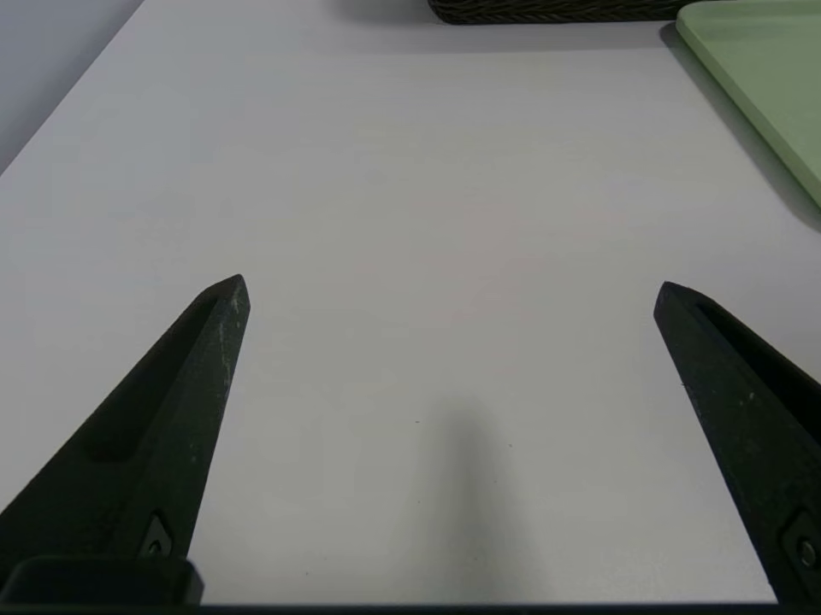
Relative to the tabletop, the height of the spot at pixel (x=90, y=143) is 0.0cm.
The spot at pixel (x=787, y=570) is 8.3cm above the tabletop.
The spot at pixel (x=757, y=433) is 9.1cm above the tabletop.
